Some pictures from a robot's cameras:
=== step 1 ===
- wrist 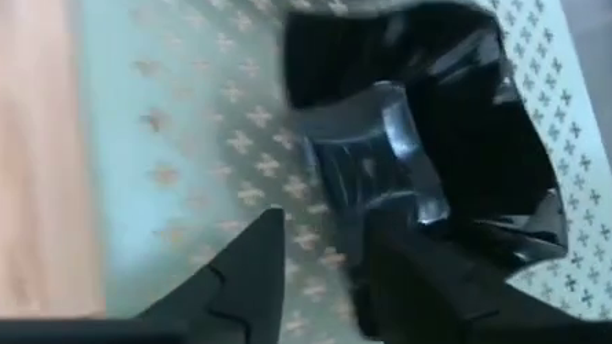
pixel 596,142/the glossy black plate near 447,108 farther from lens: pixel 596,142
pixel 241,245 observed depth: 0.084 meters
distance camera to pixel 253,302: 0.066 meters
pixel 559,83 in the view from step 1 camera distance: 0.215 meters
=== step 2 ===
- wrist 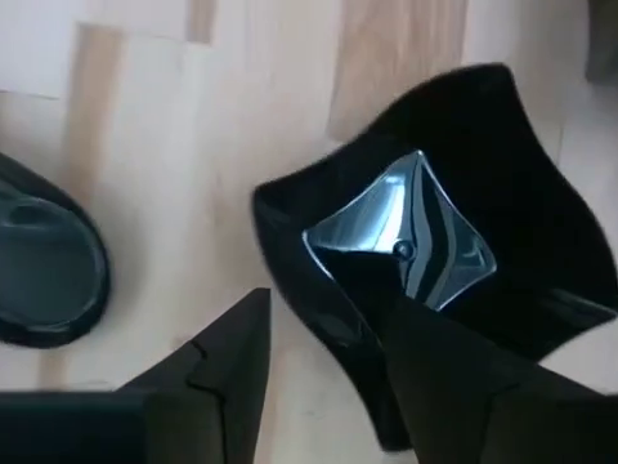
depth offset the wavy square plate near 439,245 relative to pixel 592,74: -0.035 meters
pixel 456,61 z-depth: 0.156 meters
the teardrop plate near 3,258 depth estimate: 0.121 meters
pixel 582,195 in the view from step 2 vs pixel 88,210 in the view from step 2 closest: pixel 88,210 in the view from step 2
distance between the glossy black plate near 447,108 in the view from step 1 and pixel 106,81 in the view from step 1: 0.093 meters
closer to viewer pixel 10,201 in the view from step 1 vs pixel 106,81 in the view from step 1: pixel 106,81 in the view from step 1
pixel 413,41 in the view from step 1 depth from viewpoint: 0.121 meters
